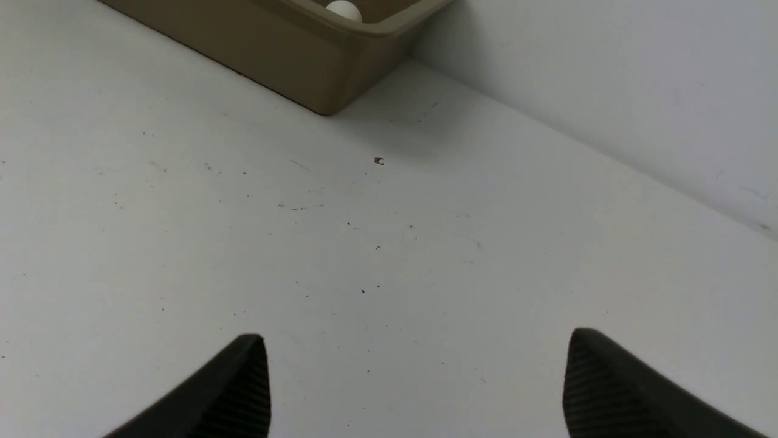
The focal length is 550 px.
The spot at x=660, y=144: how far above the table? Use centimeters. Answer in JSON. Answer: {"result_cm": 3.0}
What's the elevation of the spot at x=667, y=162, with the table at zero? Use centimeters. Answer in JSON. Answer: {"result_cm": 1.6}
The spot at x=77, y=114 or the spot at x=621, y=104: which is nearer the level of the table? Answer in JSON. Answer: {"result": "spot at x=77, y=114"}
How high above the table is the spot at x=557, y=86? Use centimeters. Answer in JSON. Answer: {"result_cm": 3.8}
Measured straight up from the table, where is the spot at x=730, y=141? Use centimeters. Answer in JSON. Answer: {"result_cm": 6.2}
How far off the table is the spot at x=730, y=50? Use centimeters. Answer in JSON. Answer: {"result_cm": 13.3}
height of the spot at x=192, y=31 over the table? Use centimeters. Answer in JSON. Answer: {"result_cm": 1.9}
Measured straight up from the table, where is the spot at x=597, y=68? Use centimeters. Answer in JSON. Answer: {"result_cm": 7.0}
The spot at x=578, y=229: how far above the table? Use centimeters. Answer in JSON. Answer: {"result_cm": 0.0}
